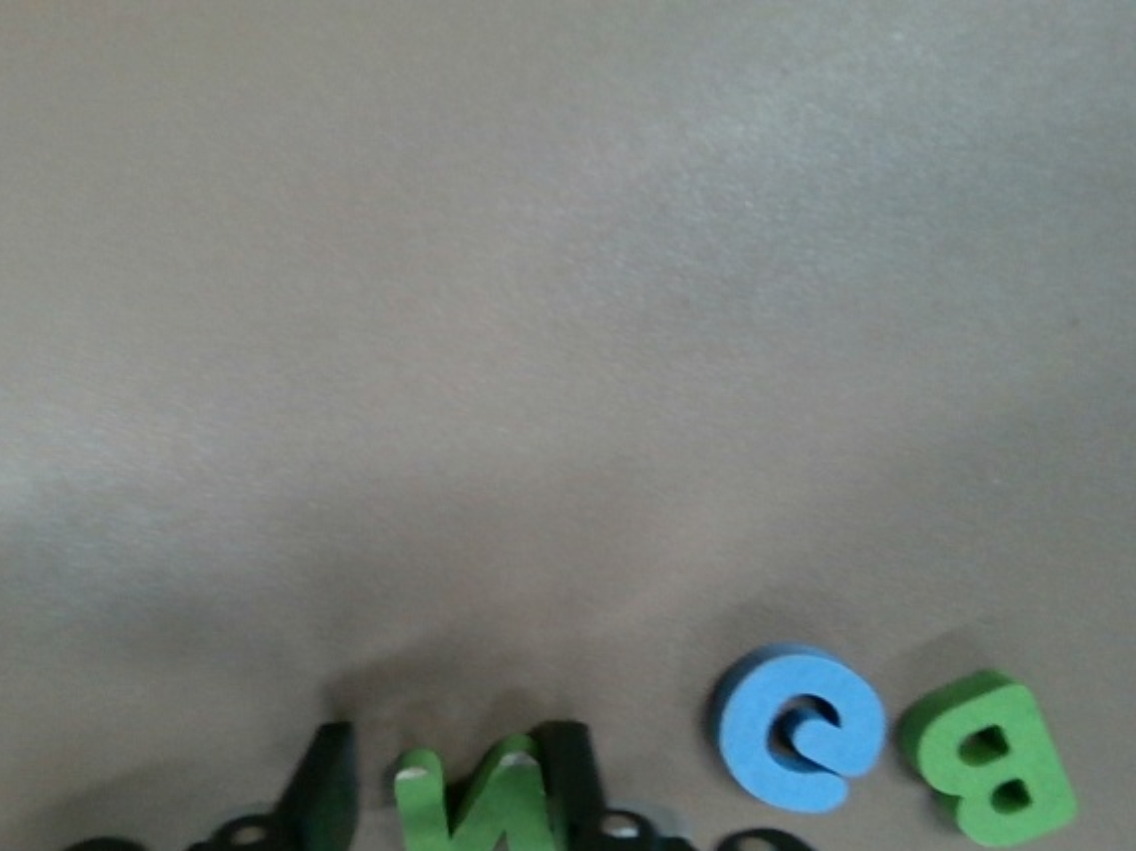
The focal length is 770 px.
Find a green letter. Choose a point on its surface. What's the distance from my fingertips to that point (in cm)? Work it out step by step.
Where the fingertips would meet: pixel (452, 762), depth ≈ 16.4 cm
Green letter: pixel (979, 742), depth ≈ 15.5 cm
Forward = object depth - fingertip depth = 15.5 - 16.4 = -0.9 cm
Right of the fingertips ≈ 10.8 cm
Down from the fingertips ≈ -0.7 cm
Total distance = √(forward² + right² + down²) = √((-0.9)² + 10.8² + (-0.7)²) = 10.9 cm
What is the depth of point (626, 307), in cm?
14.8
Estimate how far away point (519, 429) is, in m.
0.151
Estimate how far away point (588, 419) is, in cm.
15.1
